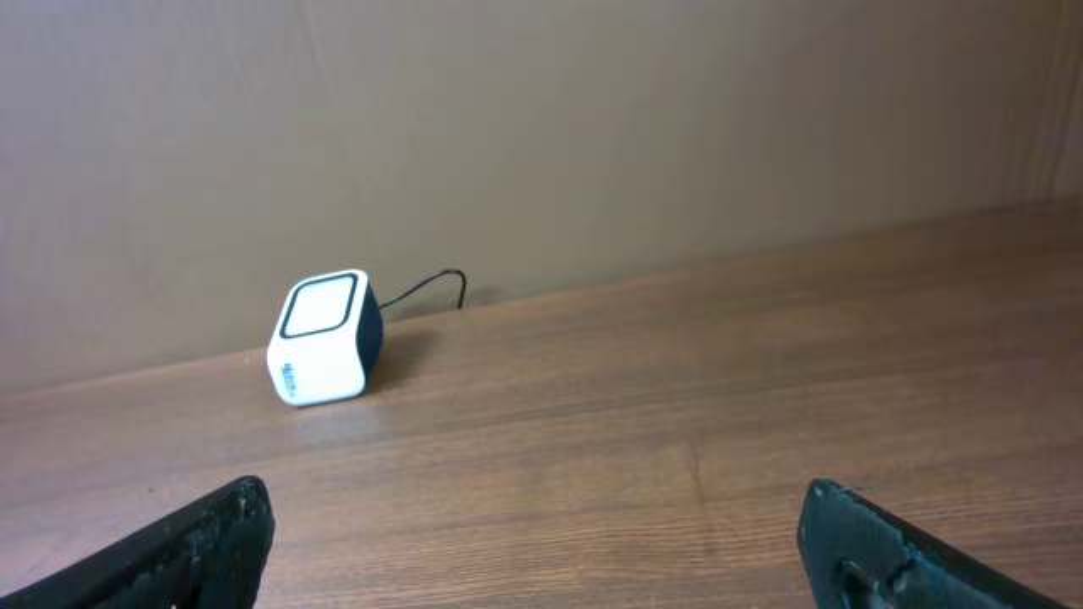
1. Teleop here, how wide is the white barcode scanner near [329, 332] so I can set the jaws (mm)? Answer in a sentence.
The white barcode scanner near [329, 332] is roughly 108 mm across.
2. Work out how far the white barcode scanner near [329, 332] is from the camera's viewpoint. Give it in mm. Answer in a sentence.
The photo places the white barcode scanner near [329, 332] at a depth of 509 mm.
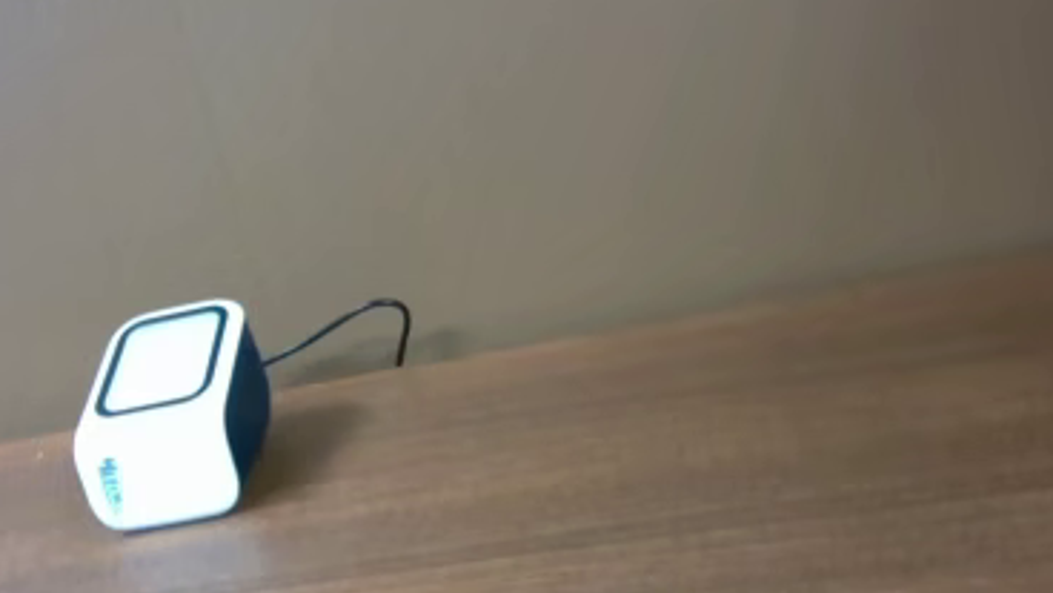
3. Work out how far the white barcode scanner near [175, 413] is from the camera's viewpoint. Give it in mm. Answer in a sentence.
The photo places the white barcode scanner near [175, 413] at a depth of 506 mm.
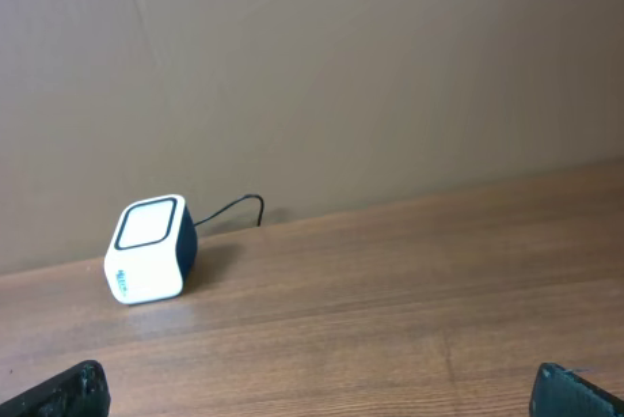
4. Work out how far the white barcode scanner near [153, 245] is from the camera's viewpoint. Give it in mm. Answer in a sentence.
The photo places the white barcode scanner near [153, 245] at a depth of 509 mm.
